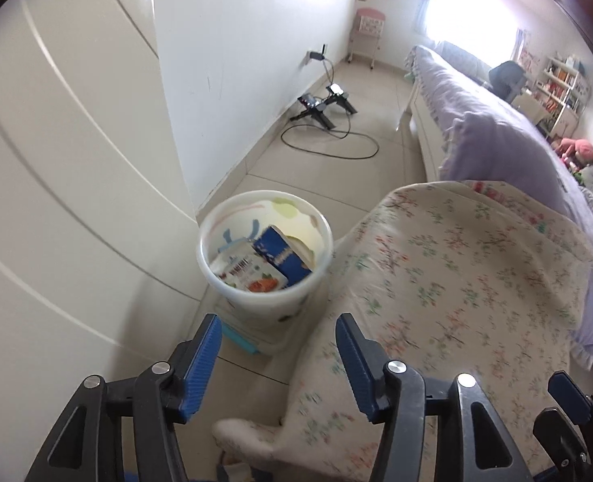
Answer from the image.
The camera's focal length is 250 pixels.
How far does the bin at x=265, y=252 lie from the point of view of this shot?
Options: 24.0 centimeters | 37.6 centimeters
37.6 centimeters
Let me know how far beyond the spot at pixel x=430, y=139 the spot at pixel x=376, y=86 sits along the viewing direction.
Options: 38.7 centimeters | 175.5 centimeters | 82.5 centimeters
82.5 centimeters
Does the spot at pixel x=254, y=347 lie beyond 60 centimeters of the camera?
Options: Yes | No
No
How far away from the viewer does the spot at pixel x=222, y=175 sit?
Options: 72.5 centimeters | 37.7 centimeters
72.5 centimeters
How long would a straight line from the bin at x=265, y=252 to the spot at pixel x=376, y=86 be?
Options: 1070.4 centimeters | 363.0 centimeters | 211.4 centimeters | 623.3 centimeters
211.4 centimeters
What is the depth value of the spot at pixel x=94, y=120?
Options: 30.7 centimeters | 15.7 centimeters
15.7 centimeters
For this image, determine the depth of the spot at pixel x=368, y=105.
Options: 74.0 centimeters | 144.2 centimeters
144.2 centimeters
